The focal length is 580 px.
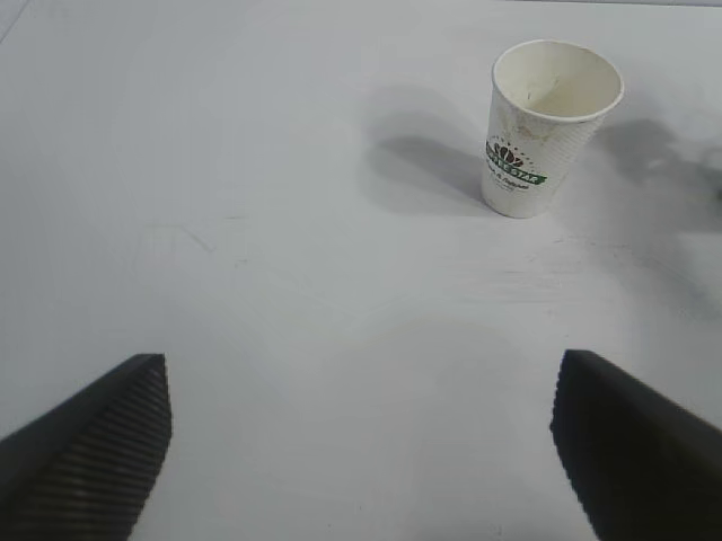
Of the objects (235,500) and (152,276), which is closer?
(235,500)

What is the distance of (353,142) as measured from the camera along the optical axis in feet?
1.671

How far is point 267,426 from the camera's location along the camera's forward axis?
0.360 m

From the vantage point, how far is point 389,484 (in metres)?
0.342

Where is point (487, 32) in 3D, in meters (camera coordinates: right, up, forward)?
(0.125, 0.233, 0.609)

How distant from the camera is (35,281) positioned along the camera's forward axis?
418mm

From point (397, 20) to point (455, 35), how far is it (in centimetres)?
6.3

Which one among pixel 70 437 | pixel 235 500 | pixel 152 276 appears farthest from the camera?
pixel 152 276

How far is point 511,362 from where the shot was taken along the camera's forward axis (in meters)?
0.389

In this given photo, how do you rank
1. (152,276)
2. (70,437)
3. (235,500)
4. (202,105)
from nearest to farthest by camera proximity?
(70,437), (235,500), (152,276), (202,105)

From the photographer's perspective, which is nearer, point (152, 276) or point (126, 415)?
point (126, 415)

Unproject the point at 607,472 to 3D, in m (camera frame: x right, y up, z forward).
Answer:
(0.039, -0.036, 0.096)

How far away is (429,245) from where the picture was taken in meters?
0.446

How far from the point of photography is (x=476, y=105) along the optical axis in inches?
21.34

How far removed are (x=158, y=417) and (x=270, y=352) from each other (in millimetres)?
285

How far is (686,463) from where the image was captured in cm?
8.1

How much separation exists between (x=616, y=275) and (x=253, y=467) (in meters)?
0.287

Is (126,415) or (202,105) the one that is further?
(202,105)

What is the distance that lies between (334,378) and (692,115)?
16.37 inches

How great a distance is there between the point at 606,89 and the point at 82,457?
1.319ft

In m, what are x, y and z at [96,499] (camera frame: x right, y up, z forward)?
(-0.040, -0.036, 0.086)

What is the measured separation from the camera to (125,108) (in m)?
0.524

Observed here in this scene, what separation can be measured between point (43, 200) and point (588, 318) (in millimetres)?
421
